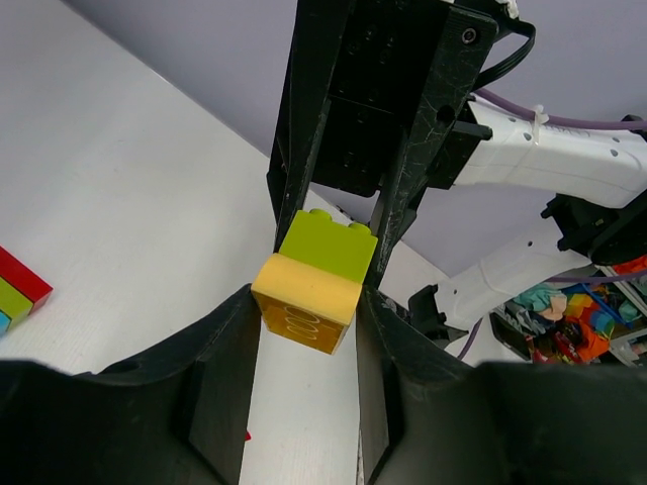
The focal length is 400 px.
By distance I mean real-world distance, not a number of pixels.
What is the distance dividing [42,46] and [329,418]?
2.001 feet

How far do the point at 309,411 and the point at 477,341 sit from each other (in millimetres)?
495

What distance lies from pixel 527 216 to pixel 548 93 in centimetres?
27.3

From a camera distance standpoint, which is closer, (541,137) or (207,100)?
(541,137)

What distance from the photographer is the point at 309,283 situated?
127 millimetres

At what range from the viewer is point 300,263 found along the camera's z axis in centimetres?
13.1

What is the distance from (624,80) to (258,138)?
0.587m

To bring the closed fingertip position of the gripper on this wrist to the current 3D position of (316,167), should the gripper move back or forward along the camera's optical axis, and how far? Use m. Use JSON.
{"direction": "forward", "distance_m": 0.061}

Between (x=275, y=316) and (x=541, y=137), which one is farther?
(x=541, y=137)

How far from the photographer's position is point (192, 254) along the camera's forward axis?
501 millimetres

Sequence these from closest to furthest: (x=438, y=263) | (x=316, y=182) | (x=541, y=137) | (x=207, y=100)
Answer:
(x=316, y=182) → (x=541, y=137) → (x=207, y=100) → (x=438, y=263)

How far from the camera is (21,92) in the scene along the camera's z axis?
0.455m

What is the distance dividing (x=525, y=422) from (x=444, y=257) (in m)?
0.916

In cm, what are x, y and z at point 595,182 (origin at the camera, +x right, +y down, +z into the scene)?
(24.4, -5.9, 34.4)

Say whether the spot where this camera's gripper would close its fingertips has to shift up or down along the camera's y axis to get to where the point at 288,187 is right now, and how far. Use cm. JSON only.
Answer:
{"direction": "up", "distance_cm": 4.1}

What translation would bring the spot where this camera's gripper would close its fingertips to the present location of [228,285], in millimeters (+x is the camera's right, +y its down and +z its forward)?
(-112, 31, 365)

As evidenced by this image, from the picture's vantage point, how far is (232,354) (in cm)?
9.8

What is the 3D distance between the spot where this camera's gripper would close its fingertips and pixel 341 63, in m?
0.105

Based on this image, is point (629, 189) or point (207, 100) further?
point (207, 100)

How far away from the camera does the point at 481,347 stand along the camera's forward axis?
84.2cm

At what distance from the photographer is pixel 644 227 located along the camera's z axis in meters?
0.371

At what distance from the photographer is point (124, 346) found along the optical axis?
39.1 cm

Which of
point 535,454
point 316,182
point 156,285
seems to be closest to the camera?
point 535,454

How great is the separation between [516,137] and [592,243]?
17.7cm

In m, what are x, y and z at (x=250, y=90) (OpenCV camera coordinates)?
(-0.120, -0.275, 0.683)

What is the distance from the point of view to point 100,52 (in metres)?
0.571

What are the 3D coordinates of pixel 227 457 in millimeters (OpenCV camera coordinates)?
(-22, 51, 95)
